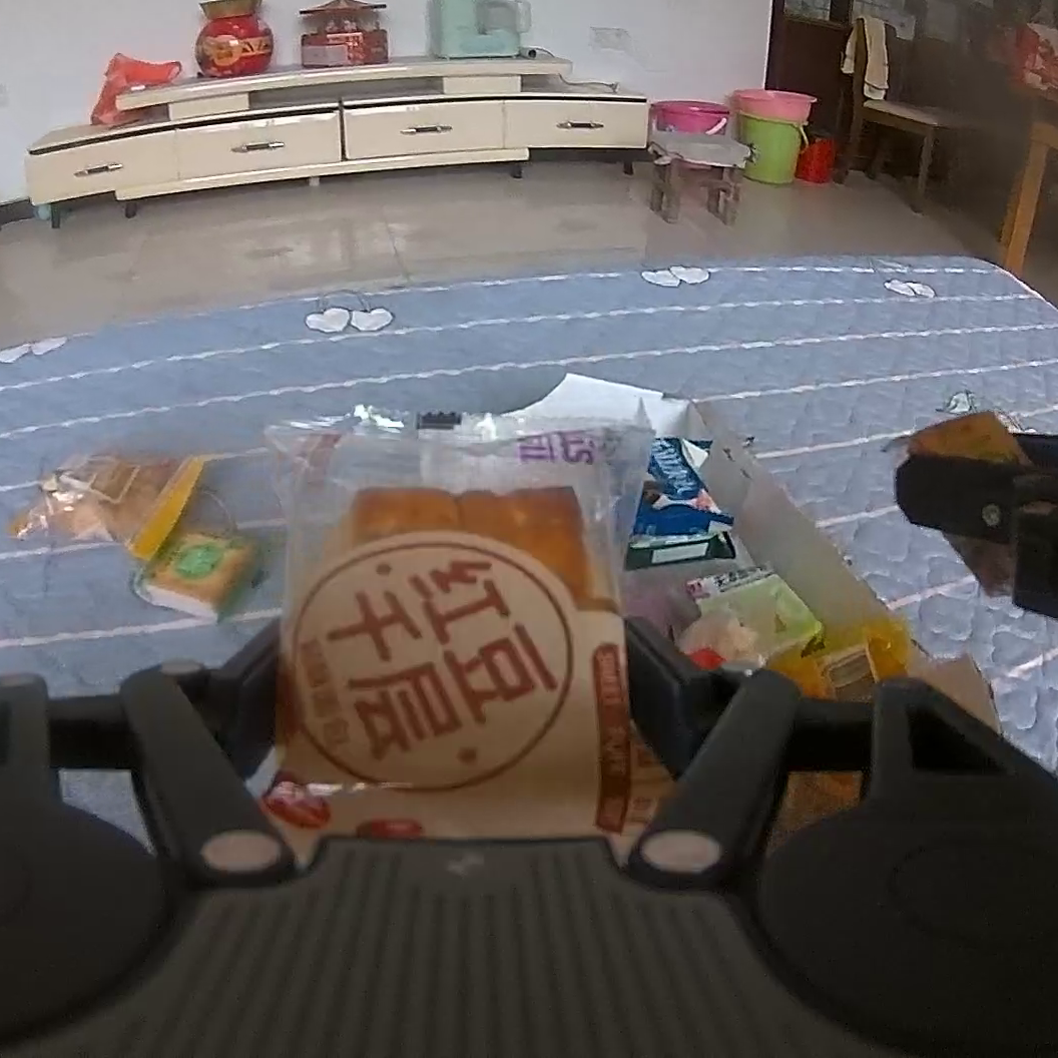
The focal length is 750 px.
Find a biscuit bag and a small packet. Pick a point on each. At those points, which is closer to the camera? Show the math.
Biscuit bag: at (454, 684), depth ≈ 10.4 cm
Small packet: at (114, 499), depth ≈ 33.3 cm
Comparison: 10.4 < 33.3
Answer: biscuit bag
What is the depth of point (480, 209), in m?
2.294
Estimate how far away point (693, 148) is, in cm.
203.4
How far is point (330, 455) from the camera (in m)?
0.134
